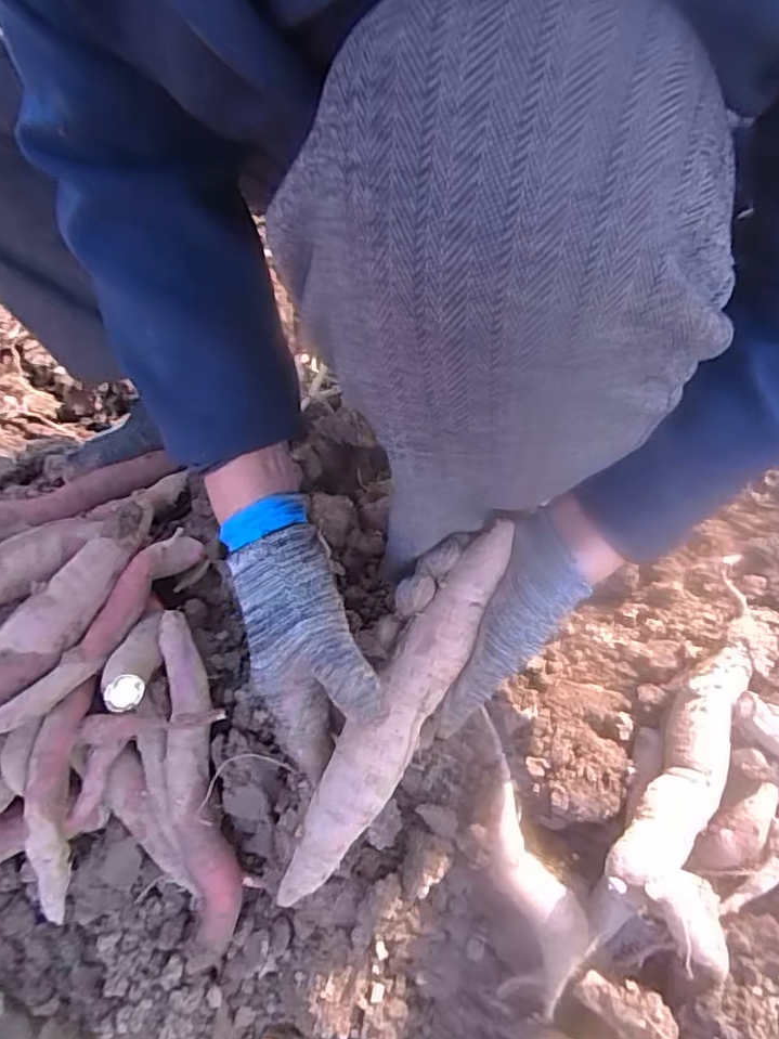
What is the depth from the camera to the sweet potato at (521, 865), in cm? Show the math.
Edge pixels: (481, 711), (568, 982)
True size across the view ≈ 19.3 cm
Size in the image = √((568 − 481)² + (982 − 711)²) = 285 px
Focal length ≈ 630 px
Distance = focal length × true size ÷ size in the image = 630 × 19.3 ÷ 285 = 42.7 cm
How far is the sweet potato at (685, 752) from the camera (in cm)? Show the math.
Edge pixels: (741, 646), (638, 888)
True size across the view ≈ 18.0 cm
Size in the image = √((741 − 638)² + (888 − 646)²) = 263 px
Distance = focal length × true size ÷ size in the image = 630 × 18.0 ÷ 263 = 43.1 cm
